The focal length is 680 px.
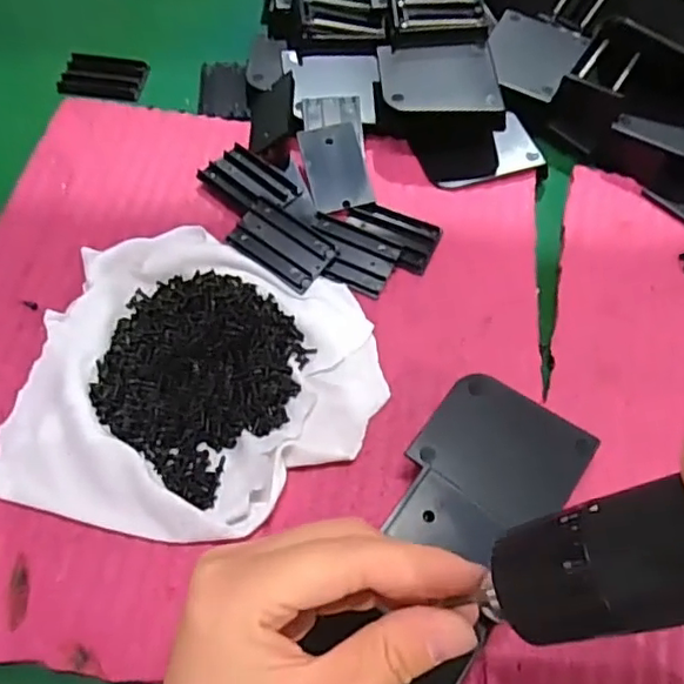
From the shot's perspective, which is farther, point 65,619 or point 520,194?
point 520,194

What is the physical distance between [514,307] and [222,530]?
196mm

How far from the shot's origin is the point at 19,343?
35.3 cm

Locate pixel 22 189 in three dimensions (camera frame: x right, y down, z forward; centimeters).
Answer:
(-19.1, -9.1, 41.0)

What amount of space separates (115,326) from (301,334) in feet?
0.318

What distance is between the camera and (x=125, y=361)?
0.340 m

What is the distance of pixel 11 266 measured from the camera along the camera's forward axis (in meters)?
0.377

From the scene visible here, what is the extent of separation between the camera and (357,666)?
20.9 centimetres

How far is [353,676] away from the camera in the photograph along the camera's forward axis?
0.208 meters

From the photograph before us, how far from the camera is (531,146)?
1.401 ft

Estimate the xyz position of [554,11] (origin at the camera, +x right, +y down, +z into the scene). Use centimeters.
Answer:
(14.7, -22.9, 47.4)

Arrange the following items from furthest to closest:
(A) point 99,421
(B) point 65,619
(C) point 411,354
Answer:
(C) point 411,354, (A) point 99,421, (B) point 65,619

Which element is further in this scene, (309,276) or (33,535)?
(309,276)

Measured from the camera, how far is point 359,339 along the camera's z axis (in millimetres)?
363

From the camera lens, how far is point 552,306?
38.5 centimetres

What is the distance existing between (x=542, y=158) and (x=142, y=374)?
0.890 ft

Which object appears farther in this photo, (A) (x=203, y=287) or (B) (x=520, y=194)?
(B) (x=520, y=194)

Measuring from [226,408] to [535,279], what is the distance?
191 millimetres

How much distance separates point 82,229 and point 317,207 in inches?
5.33

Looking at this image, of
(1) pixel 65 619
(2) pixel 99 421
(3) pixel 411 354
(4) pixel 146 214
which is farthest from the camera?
(4) pixel 146 214

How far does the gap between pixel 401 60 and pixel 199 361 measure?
8.99 inches

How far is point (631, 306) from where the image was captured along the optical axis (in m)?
0.387

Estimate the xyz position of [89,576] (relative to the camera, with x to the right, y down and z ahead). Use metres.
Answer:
(-0.112, 0.104, 0.304)
